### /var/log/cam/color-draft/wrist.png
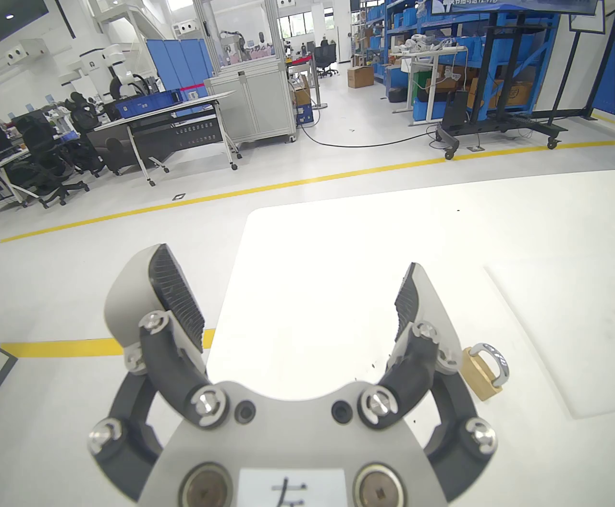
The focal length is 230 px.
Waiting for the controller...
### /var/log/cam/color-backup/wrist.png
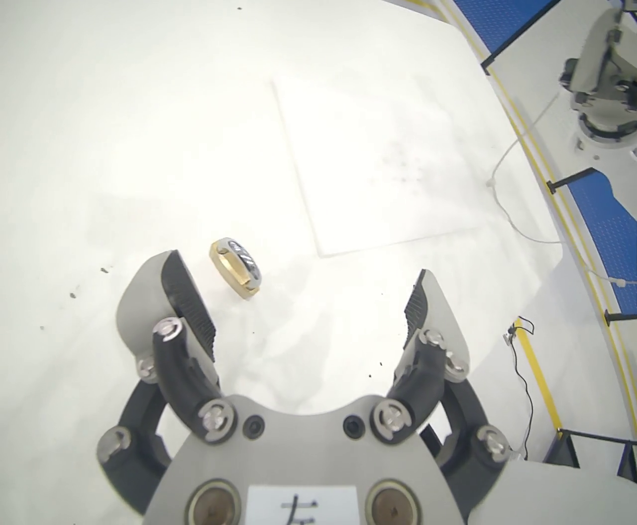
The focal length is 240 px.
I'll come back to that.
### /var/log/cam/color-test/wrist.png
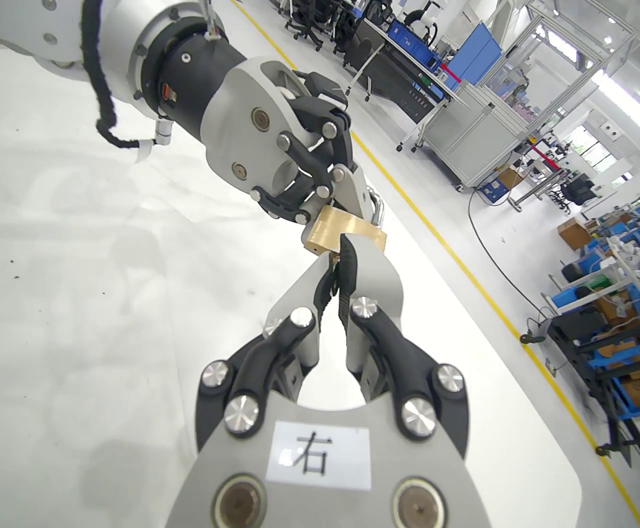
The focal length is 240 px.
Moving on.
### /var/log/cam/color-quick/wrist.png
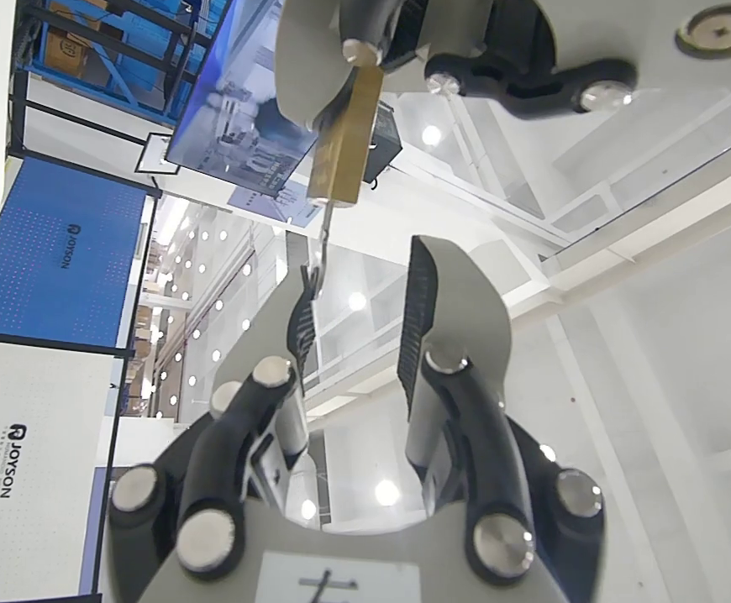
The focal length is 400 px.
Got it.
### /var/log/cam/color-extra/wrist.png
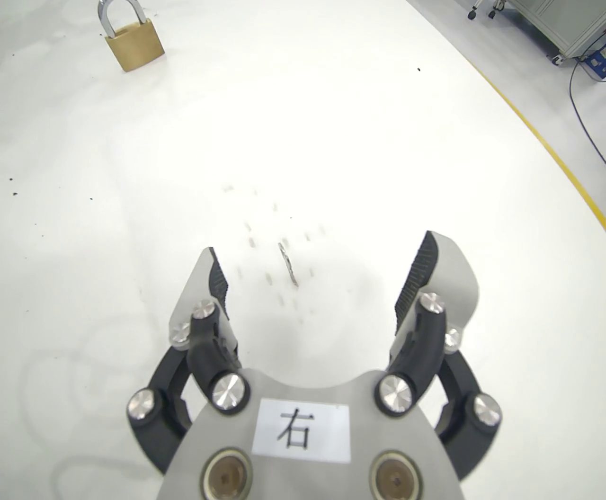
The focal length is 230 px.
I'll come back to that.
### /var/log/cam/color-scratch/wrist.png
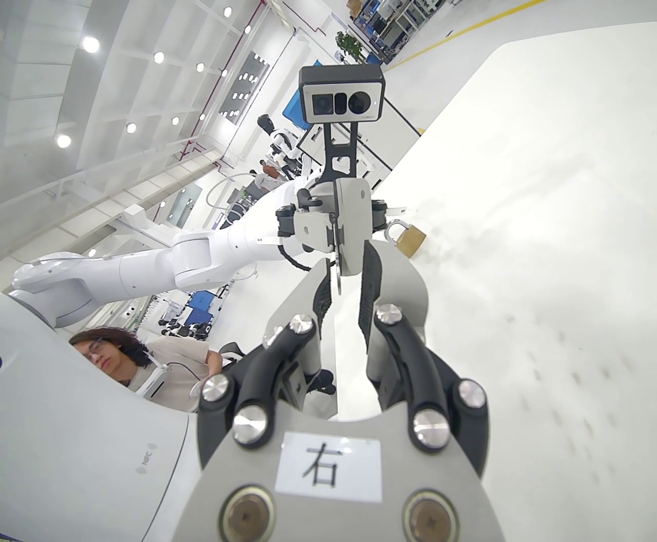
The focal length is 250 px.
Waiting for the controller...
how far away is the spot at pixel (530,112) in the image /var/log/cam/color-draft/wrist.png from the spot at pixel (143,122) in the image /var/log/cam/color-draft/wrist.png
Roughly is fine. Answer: 4.0 meters
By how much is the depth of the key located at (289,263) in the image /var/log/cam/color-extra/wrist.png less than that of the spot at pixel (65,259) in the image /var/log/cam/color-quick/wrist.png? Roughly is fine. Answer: 2.3 meters
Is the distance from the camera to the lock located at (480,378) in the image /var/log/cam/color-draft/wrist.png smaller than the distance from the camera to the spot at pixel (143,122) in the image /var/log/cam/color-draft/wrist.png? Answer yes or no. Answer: Yes
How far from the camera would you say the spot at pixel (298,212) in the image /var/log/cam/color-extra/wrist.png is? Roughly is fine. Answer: 0.2 meters
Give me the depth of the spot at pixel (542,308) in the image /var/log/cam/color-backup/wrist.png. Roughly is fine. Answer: 1.6 meters
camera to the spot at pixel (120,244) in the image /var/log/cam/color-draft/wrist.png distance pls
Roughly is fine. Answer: 1.9 meters
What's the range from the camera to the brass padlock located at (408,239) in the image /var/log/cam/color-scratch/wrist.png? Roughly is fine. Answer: 0.4 meters
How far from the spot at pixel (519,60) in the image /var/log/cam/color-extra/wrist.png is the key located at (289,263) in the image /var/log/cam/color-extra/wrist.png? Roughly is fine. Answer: 2.7 meters
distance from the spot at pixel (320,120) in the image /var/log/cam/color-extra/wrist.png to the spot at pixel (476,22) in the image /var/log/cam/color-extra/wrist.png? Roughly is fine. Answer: 2.7 meters
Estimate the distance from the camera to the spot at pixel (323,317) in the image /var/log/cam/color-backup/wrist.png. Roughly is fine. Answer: 0.2 meters
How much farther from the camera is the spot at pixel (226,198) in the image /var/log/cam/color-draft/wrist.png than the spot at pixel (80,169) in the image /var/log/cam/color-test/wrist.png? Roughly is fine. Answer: 1.9 meters
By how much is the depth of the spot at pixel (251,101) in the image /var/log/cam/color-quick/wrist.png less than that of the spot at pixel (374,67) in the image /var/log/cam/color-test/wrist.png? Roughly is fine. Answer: 0.8 meters
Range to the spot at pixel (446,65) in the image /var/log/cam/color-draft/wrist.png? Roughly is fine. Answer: 2.4 meters
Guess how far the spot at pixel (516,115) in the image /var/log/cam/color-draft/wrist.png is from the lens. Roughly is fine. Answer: 2.0 meters
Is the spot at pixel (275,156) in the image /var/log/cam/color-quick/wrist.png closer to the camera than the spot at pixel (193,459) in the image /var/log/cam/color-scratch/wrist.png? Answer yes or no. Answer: No
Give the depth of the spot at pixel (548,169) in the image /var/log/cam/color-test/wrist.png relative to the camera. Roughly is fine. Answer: 3.6 meters
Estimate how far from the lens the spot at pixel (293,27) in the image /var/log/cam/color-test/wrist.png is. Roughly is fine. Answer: 3.4 meters
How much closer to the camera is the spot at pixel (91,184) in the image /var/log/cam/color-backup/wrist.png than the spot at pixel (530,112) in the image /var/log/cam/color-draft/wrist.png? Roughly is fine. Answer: 1.9 meters
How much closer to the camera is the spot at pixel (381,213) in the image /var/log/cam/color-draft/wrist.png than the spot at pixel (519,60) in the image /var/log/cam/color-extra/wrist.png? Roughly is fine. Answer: 1.2 meters
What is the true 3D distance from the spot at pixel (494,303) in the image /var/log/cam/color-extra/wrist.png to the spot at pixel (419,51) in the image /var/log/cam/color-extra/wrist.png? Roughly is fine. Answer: 0.3 meters
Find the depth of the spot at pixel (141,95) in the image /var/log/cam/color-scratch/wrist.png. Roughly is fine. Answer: 4.0 meters
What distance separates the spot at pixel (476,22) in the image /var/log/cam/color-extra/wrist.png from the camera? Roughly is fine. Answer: 1.8 meters
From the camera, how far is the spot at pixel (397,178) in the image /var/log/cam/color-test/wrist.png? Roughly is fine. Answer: 2.3 meters
